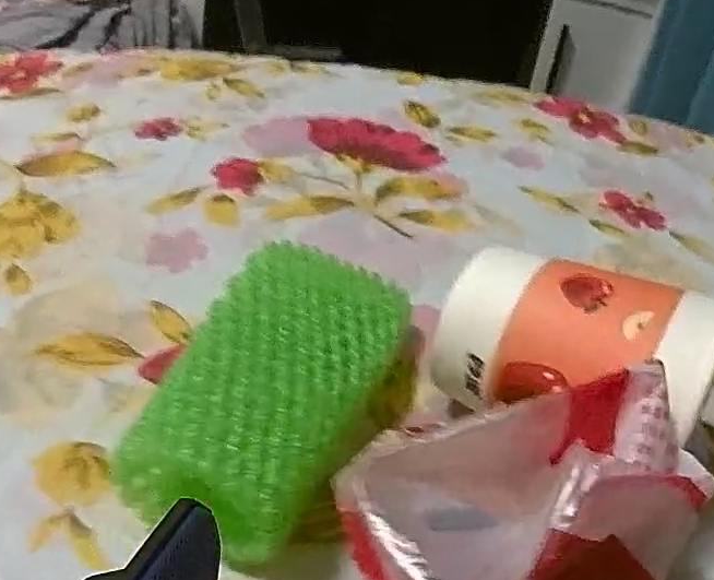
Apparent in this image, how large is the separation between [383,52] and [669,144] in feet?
3.663

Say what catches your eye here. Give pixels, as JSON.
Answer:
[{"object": "green foam net sleeve", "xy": [265, 402]}]

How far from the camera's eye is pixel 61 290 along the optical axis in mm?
250

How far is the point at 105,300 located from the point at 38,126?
0.188 metres

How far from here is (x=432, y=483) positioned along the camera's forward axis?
4.80 inches

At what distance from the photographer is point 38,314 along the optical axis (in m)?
0.238

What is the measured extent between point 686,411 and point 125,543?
15.2 centimetres

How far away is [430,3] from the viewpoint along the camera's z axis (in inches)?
53.55

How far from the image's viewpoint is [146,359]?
225 mm

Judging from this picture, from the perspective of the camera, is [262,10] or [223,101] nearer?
[223,101]

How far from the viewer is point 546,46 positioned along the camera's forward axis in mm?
1217

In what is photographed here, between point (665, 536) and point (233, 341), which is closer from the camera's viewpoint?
point (665, 536)

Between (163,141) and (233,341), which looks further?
(163,141)

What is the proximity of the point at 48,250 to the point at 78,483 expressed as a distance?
0.127 meters

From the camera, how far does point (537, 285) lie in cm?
18.5

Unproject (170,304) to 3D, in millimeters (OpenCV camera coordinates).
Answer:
(-73, 5, 251)

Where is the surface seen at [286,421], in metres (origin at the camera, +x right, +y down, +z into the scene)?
(-0.019, 0.034, 0.171)

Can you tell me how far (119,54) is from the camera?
480mm
